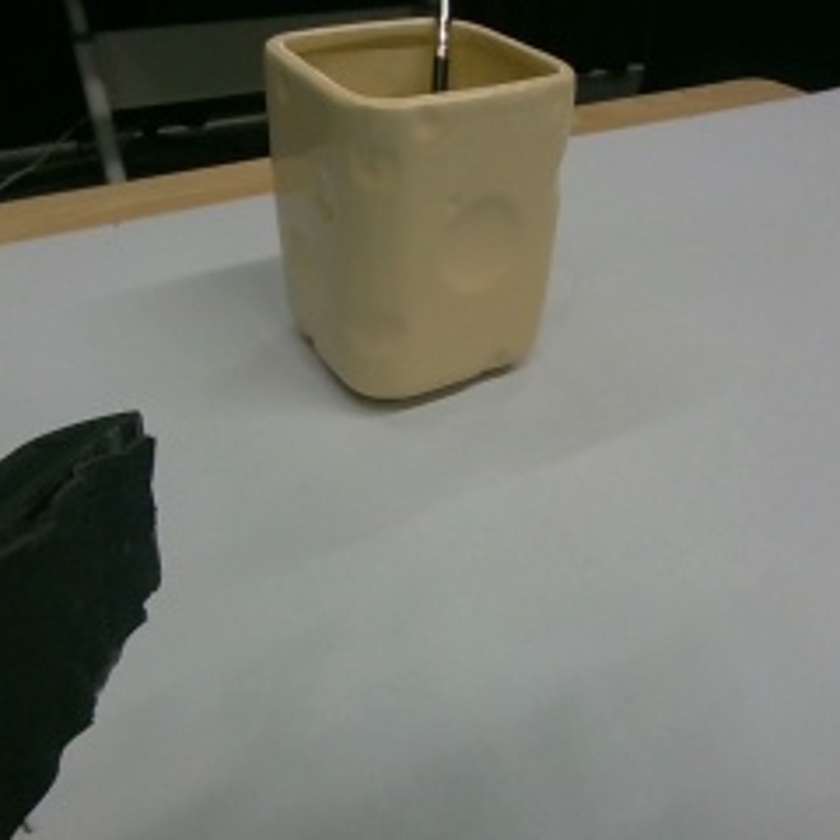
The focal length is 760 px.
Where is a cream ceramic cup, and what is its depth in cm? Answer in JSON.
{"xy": [414, 169], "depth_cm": 21.8}
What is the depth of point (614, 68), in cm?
256.8
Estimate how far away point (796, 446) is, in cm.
27.6
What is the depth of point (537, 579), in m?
0.23
